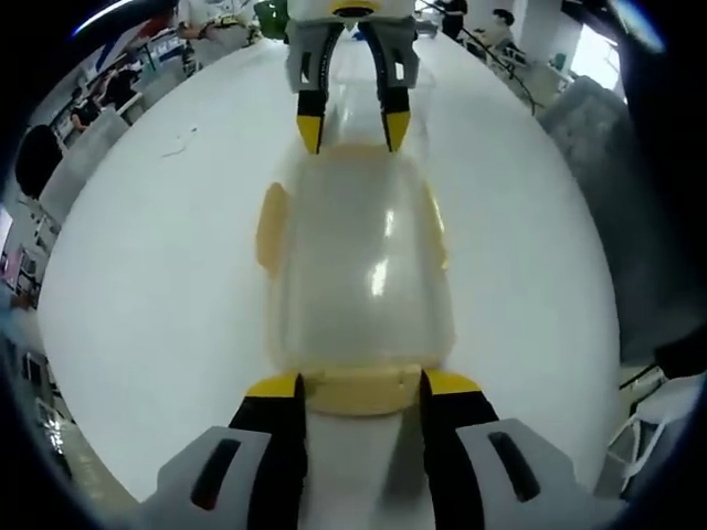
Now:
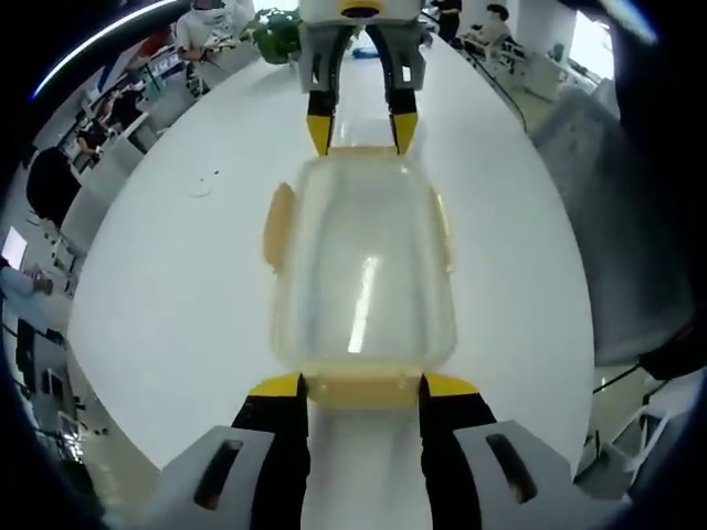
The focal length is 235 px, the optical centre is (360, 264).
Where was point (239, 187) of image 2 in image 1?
[213, 148]
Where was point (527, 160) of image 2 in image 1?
[536, 146]
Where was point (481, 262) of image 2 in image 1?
[502, 238]
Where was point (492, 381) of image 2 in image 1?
[523, 390]
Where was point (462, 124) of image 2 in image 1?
[467, 105]
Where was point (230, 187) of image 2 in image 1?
[203, 149]
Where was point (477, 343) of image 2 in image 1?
[506, 341]
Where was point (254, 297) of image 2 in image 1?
[206, 269]
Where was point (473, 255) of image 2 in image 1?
[493, 230]
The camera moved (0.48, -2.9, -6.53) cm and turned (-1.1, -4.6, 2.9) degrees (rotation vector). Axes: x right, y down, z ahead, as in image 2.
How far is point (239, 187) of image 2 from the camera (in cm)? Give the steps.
Same point in image 1: (213, 148)
Lens distortion: too large to triangulate
Estimated depth ~ 31.7 cm
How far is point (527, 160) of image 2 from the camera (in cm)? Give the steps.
Same point in image 1: (536, 146)
Lens distortion: too large to triangulate
Estimated depth ~ 29.8 cm
